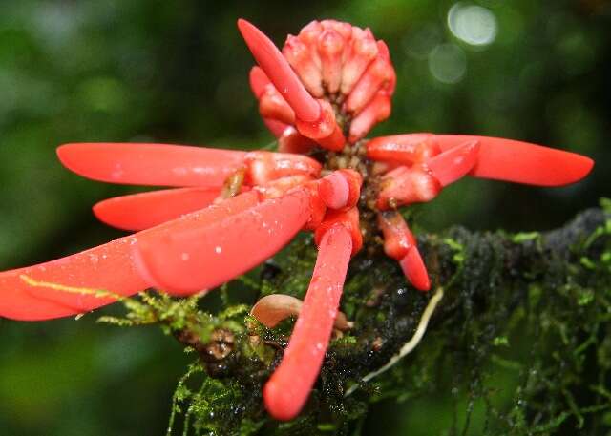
the depth at the thin white root at (407, 344)? Roughly is fine.
22cm.

What's the camera depth reading for the elongated red petal at (311, 328)? Roughly is fine.
17cm.

How far apart are the cluster of flower buds at (321, 83) and the elongated red petal at (311, 328) in real space, point to point? Roughly is fine.
7cm.

At what distance from the camera does the cluster of flower buds at (321, 83) appear? Roughly is fine.
22cm.

I'm wondering how far the spot at (369, 216) is from the thin white root at (407, 344). Roughly is fine.
3cm.

